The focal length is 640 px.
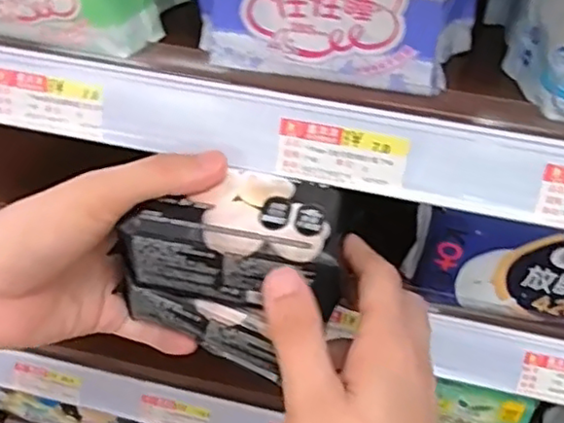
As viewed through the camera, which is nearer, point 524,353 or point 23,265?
point 23,265

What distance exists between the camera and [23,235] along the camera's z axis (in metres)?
0.28

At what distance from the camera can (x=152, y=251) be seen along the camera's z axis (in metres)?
0.31

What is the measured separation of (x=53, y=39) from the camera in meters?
0.33

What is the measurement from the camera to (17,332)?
30.9 cm

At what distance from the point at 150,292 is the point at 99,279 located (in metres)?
0.03

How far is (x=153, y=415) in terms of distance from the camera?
0.57m

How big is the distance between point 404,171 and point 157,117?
0.427 ft

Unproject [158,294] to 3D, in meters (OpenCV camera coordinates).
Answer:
(-0.064, 0.042, 0.335)

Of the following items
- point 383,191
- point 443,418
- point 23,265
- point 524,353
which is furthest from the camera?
point 443,418

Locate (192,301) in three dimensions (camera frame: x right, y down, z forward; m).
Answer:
(-0.046, 0.046, 0.333)

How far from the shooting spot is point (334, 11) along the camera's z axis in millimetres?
297

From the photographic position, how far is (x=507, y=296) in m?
0.39

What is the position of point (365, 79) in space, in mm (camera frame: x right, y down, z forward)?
(42, -67, 320)

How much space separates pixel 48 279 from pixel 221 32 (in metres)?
0.14

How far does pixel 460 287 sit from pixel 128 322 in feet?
0.65

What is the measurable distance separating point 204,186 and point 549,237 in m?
0.19

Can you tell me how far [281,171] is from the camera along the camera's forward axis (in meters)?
0.33

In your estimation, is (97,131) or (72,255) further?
(97,131)

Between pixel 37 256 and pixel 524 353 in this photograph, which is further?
pixel 524 353

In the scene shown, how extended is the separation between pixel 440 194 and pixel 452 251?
68 millimetres

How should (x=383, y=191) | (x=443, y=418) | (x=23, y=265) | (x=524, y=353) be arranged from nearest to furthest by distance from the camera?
(x=23, y=265), (x=383, y=191), (x=524, y=353), (x=443, y=418)

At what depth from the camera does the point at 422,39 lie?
11.76 inches
